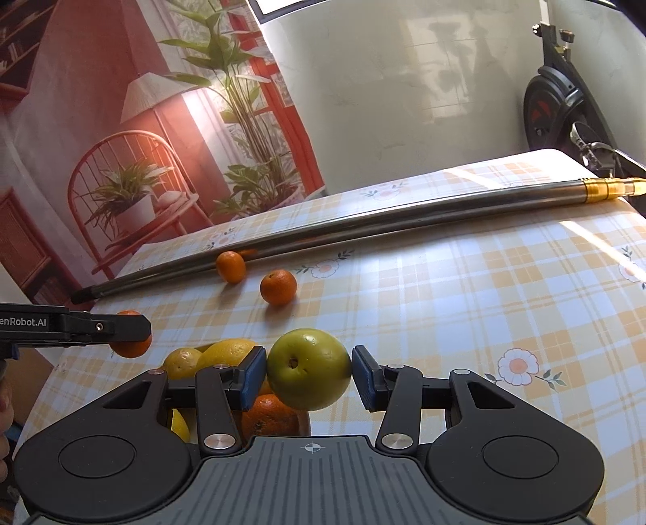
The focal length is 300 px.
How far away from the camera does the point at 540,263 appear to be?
21.6cm

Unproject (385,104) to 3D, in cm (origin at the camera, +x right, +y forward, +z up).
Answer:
(33.9, 113.9, 79.0)

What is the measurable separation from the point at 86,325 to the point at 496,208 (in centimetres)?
37.5

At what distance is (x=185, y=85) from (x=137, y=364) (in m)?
0.917

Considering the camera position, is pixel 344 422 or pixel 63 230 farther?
pixel 63 230

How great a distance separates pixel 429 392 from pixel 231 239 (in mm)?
442

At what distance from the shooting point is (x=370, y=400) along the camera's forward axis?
0.097m

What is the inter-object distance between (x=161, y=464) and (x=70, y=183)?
1049 millimetres

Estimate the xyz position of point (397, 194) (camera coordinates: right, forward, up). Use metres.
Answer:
(0.123, 0.397, 0.123)

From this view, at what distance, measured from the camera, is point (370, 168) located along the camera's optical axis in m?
1.349

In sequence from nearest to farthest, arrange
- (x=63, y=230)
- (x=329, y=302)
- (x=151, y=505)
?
(x=151, y=505)
(x=329, y=302)
(x=63, y=230)

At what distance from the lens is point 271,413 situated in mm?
174

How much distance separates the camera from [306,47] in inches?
39.61

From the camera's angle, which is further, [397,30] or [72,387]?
[397,30]

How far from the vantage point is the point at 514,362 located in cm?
16.9

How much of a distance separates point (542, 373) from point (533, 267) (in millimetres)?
108

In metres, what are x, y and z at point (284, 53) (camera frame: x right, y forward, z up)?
(-0.108, 1.031, 0.999)

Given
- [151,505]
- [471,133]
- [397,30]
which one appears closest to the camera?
[151,505]

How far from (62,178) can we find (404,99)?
136.7 centimetres

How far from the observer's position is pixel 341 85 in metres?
1.109

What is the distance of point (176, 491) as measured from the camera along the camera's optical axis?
0.041 m

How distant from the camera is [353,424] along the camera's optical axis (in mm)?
188

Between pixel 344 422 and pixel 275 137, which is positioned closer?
pixel 344 422
